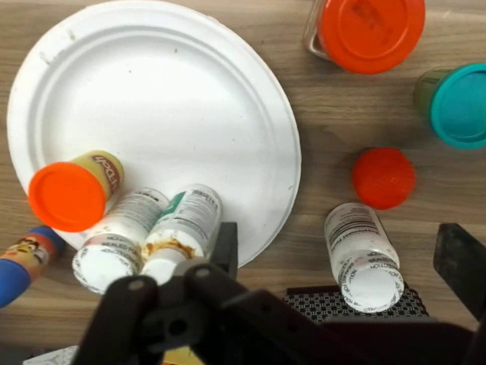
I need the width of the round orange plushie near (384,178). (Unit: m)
0.044m
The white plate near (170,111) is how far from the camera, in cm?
28.1cm
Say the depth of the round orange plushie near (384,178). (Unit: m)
0.253m
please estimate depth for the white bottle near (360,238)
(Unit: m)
0.249m
